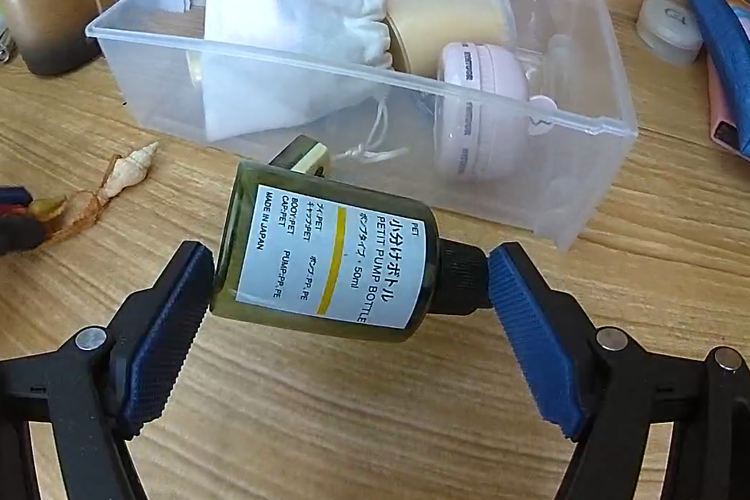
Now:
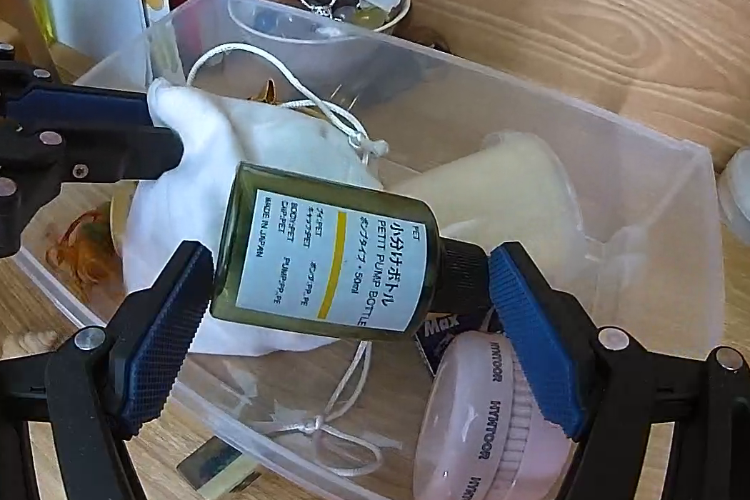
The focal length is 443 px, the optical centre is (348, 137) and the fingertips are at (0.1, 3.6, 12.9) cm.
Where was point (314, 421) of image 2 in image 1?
[357, 147]
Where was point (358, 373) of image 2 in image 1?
[382, 122]
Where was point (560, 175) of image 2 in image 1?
out of view
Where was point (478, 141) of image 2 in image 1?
out of view
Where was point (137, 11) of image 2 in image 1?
out of view
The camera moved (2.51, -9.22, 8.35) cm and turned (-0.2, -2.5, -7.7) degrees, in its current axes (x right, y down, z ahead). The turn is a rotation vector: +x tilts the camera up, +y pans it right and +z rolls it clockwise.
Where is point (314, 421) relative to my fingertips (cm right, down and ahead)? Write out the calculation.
In image 1: (357, 147)
Lens distortion: too large to triangulate
Depth ≈ 13.7 cm
Right of the camera ≈ -1.2 cm
Down from the camera ≈ 10.4 cm
Offset = (right, down, depth) - fingertips = (-1.2, 10.4, 13.7) - (0.1, 3.6, 12.9) = (-1.3, 6.8, 0.8) cm
Would closing now pinch that exact spot? no
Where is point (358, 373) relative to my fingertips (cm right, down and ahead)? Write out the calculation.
In image 1: (382, 122)
Lens distortion: too large to triangulate
Depth ≈ 15.7 cm
Right of the camera ≈ 0.4 cm
Down from the camera ≈ 9.3 cm
Offset = (right, down, depth) - fingertips = (0.4, 9.3, 15.7) - (0.1, 3.6, 12.9) = (0.3, 5.7, 2.8) cm
Would closing now pinch that exact spot? no
